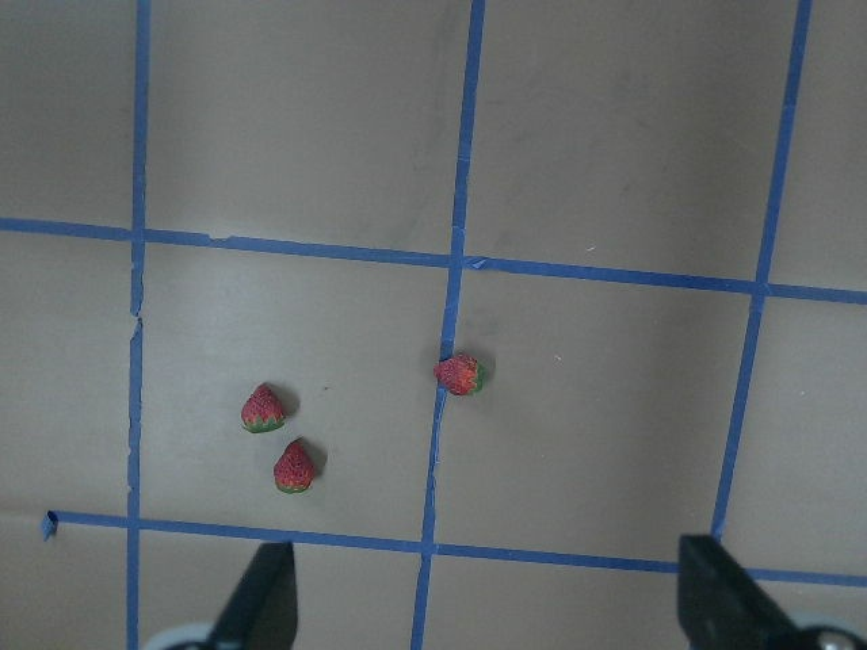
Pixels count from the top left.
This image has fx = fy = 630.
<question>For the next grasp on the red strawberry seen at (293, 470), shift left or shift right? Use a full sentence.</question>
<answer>To bring the tool in line with the red strawberry seen at (293, 470), nudge it left.</answer>
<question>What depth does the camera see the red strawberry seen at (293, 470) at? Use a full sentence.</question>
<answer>The image puts the red strawberry seen at (293, 470) at a depth of 487 millimetres.</answer>
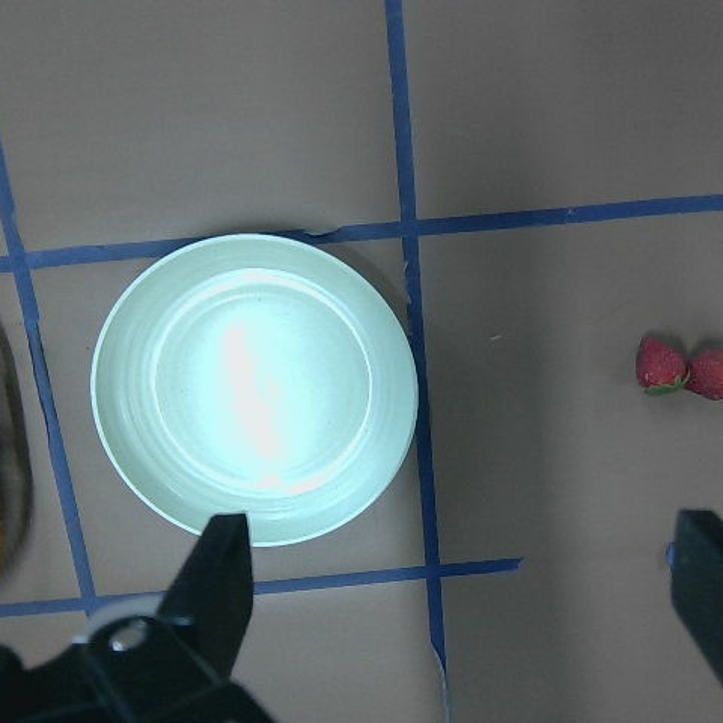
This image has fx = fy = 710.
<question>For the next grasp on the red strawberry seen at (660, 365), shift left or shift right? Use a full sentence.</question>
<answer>To bring the tool in line with the red strawberry seen at (660, 365), nudge it right.</answer>
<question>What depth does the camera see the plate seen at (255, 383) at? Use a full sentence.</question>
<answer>The image puts the plate seen at (255, 383) at a depth of 446 millimetres.</answer>
